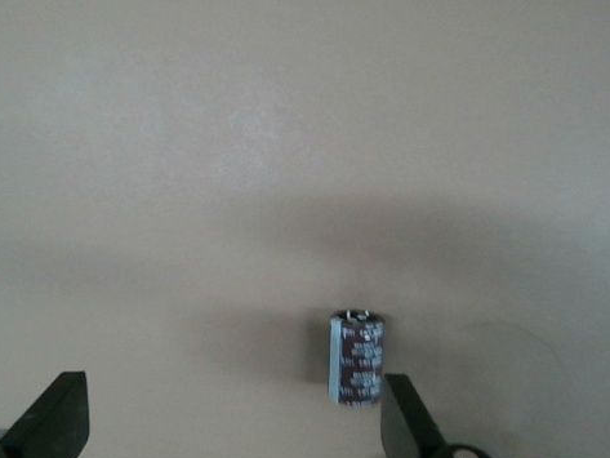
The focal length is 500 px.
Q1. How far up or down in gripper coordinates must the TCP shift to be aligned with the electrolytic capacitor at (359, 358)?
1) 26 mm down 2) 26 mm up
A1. 1

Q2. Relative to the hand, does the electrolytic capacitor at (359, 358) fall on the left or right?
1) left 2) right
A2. 2

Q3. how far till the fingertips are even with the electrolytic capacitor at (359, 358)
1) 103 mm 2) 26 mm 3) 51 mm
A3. 1

